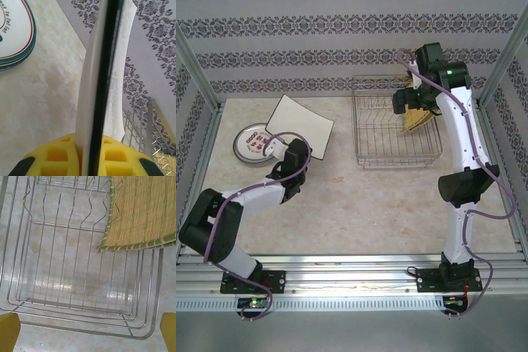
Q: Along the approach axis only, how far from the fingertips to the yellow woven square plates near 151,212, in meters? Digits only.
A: 0.182
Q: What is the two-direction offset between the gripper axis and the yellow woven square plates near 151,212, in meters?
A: right by 0.103, then up by 0.048
